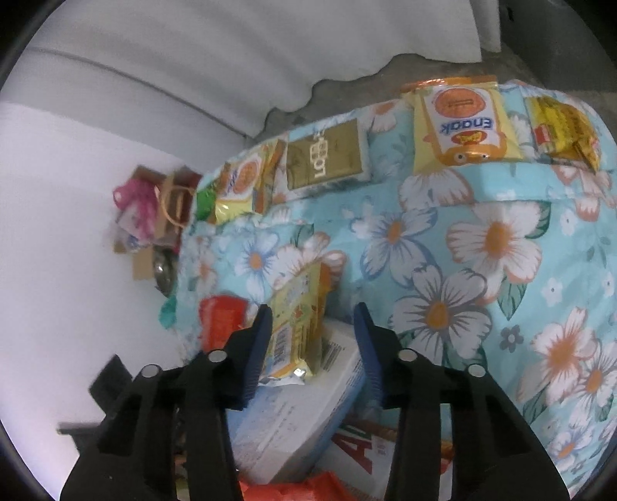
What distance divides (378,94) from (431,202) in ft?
3.001

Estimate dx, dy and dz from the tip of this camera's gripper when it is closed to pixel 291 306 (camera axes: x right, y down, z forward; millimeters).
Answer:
(-13, -8, 3)

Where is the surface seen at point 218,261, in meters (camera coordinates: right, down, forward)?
(-0.103, 0.006, 0.247)

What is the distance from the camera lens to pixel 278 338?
0.122 meters

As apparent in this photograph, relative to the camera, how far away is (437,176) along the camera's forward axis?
12.3 cm

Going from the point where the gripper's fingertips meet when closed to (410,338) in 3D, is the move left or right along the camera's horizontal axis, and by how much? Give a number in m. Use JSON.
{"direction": "right", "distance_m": 0.056}

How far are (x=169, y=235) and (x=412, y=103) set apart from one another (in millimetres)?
892

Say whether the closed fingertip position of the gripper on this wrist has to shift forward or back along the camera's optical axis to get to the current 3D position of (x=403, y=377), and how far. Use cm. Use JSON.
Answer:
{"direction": "back", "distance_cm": 6.0}

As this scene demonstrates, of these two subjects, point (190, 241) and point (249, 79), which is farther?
point (249, 79)

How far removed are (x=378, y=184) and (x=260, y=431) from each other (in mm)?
166

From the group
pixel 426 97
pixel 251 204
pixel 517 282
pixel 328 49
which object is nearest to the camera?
pixel 517 282

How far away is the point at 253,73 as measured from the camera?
792 millimetres

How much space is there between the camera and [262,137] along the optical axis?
112.1 cm

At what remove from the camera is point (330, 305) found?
0.156m

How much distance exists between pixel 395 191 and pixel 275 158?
0.129 m

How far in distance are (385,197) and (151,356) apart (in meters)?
1.359

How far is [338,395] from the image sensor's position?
0.339ft

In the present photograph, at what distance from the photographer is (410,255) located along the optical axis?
13.0cm

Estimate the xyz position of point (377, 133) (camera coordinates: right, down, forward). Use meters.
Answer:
(0.047, -0.088, 0.153)

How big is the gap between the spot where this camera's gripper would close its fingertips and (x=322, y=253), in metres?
0.054

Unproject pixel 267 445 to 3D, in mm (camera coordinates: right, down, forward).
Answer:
(-25, 102, 97)

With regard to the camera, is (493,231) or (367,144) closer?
(493,231)

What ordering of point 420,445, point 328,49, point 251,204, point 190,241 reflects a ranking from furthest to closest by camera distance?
point 328,49
point 190,241
point 251,204
point 420,445

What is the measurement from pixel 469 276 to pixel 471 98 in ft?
0.406

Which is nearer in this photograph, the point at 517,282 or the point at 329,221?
the point at 517,282

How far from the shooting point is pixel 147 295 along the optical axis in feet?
3.368

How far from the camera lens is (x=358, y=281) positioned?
0.487 feet
